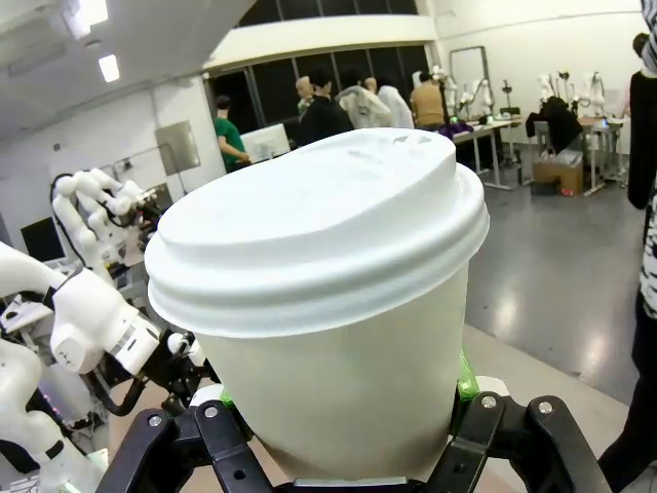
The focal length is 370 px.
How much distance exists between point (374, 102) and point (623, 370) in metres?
2.889

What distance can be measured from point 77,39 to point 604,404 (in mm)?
4226

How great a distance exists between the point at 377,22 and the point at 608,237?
564.8cm

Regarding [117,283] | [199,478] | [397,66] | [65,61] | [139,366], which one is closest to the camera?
[139,366]

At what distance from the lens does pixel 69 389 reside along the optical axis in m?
1.876

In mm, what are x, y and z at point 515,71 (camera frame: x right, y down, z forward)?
(2858, -2799, 4740)

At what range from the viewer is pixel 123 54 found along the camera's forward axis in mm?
3260

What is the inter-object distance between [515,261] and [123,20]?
3834 mm

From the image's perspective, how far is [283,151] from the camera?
480.8cm

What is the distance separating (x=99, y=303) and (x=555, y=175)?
185.56 inches

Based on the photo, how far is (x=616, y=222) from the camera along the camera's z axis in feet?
9.460

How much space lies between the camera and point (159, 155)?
5530 mm

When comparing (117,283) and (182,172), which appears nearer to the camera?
(117,283)

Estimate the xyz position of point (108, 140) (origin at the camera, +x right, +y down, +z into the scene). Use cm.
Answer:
(-350.6, -182.2, 504.9)

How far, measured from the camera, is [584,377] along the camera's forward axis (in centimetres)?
151.4

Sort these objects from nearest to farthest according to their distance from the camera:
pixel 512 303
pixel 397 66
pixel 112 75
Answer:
pixel 512 303, pixel 112 75, pixel 397 66

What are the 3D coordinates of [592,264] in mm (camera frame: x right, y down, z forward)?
(2055, 75, 2405)

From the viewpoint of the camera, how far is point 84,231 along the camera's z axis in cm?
179.6

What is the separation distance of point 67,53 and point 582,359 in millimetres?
4502

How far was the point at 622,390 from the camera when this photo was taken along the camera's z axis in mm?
1319

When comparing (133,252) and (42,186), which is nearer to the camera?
(133,252)

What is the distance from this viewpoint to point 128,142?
5235 mm

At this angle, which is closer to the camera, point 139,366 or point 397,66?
point 139,366
